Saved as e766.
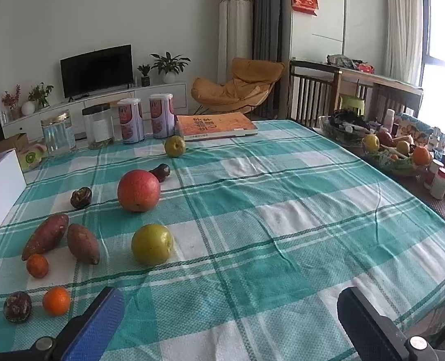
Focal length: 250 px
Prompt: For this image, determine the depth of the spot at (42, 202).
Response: 16.1 inches

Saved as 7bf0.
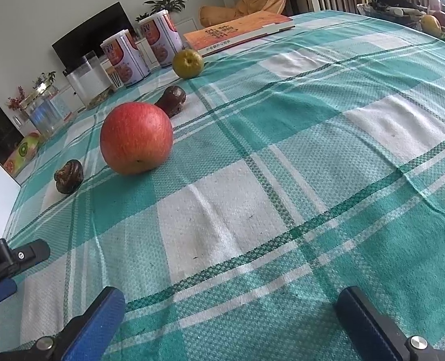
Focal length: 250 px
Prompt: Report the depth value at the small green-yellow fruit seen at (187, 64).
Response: 13.8 inches

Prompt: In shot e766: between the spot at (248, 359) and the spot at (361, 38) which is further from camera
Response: The spot at (361, 38)

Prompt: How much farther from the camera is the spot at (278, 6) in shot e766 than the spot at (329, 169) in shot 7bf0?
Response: 76.9 inches

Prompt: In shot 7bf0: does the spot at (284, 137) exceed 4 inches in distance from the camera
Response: Yes

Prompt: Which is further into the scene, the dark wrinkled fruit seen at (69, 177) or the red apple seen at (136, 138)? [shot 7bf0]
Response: The dark wrinkled fruit

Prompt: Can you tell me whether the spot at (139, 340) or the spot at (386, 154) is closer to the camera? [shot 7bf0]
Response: The spot at (139, 340)

